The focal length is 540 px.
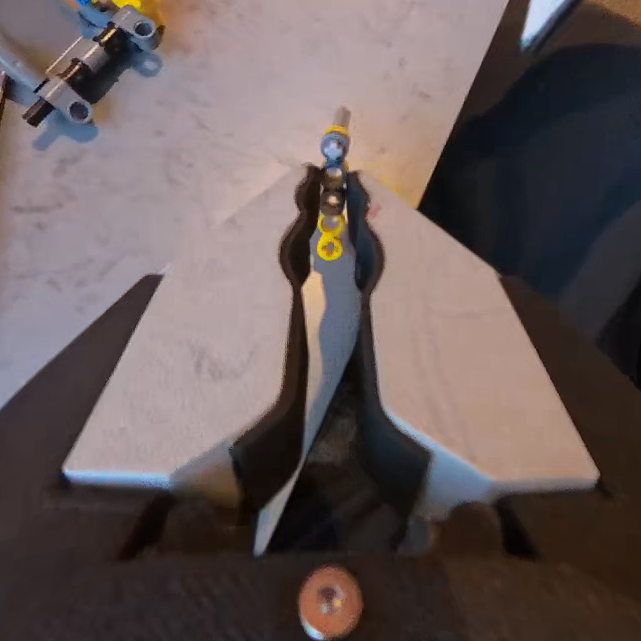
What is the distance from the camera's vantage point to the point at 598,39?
1.021ft

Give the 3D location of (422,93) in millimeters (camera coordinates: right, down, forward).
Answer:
(36, -80, 177)

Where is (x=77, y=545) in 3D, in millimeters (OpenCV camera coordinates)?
(-26, 23, 64)

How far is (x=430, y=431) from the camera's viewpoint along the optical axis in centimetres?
7.3

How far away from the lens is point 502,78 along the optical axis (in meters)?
0.32

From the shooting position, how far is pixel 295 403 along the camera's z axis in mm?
78

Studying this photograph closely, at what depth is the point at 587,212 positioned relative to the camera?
311mm

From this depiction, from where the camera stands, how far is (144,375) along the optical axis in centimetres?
8.0

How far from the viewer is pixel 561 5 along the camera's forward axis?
129 mm

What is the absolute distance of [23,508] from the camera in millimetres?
67

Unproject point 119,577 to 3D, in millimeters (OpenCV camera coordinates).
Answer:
(-19, 23, 58)

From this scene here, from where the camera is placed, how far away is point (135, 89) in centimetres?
17.0
